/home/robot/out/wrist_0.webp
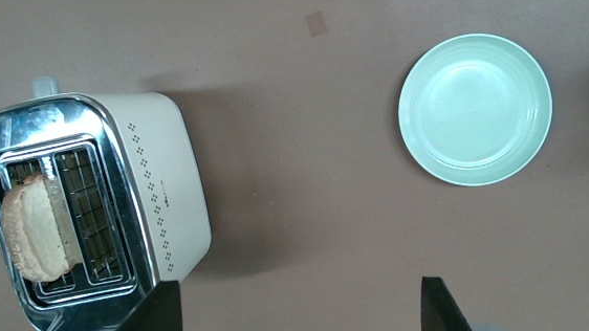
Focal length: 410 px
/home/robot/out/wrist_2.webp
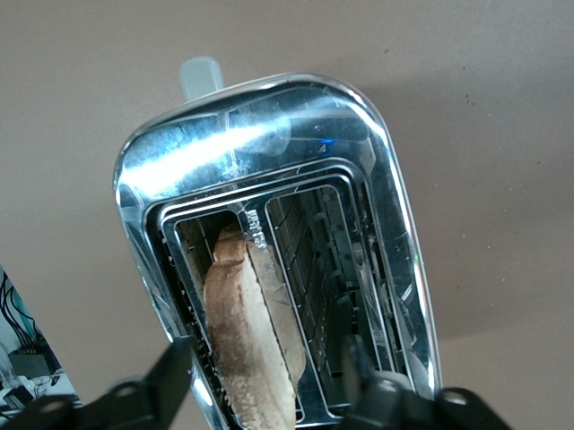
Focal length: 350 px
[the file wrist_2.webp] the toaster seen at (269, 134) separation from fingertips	10.1 centimeters
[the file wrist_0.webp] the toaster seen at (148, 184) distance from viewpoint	43.1 centimeters
